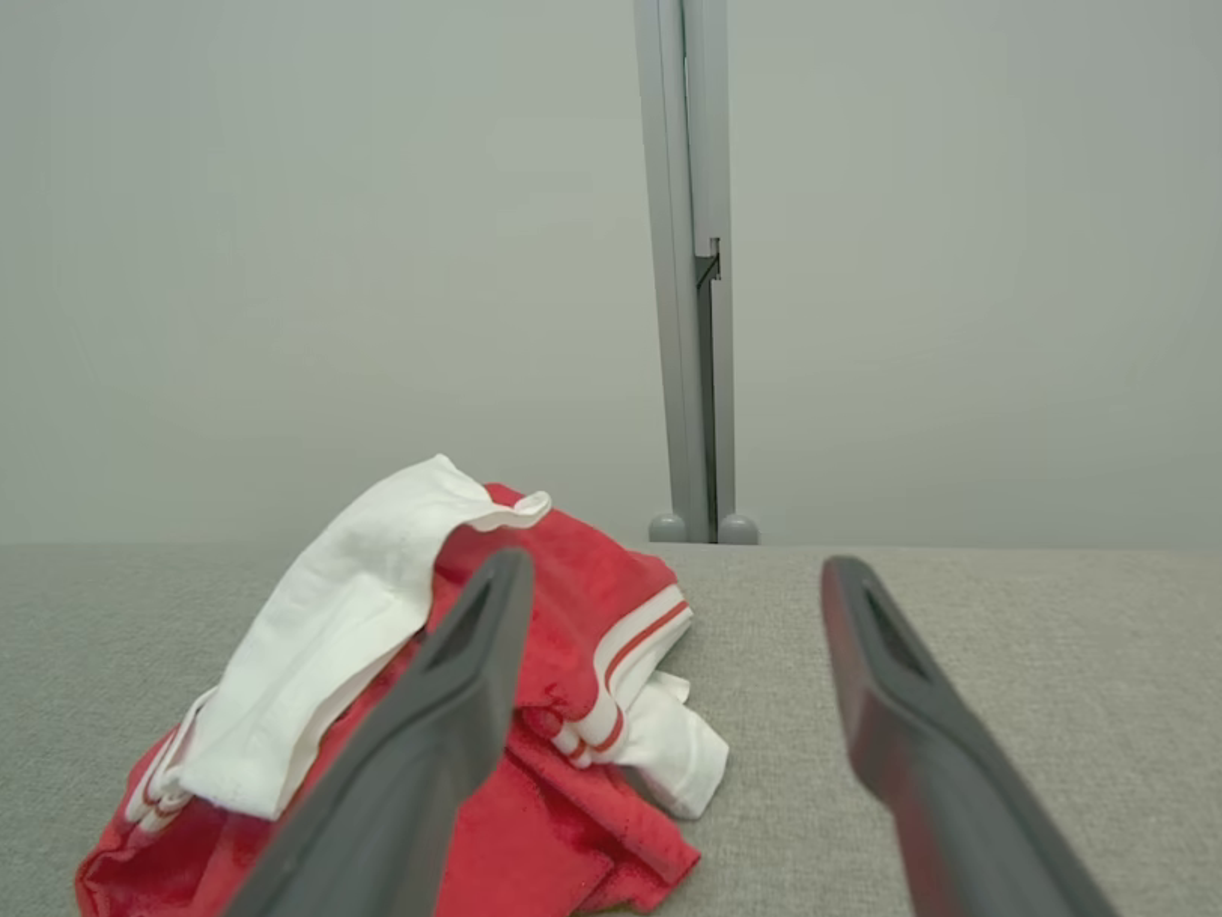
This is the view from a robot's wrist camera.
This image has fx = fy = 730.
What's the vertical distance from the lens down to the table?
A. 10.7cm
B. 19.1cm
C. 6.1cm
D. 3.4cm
B.
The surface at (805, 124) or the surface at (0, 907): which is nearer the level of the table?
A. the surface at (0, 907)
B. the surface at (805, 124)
A.
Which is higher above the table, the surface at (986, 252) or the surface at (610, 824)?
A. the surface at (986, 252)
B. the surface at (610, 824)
A.
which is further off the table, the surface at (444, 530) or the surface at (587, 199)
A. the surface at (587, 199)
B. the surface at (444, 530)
A.
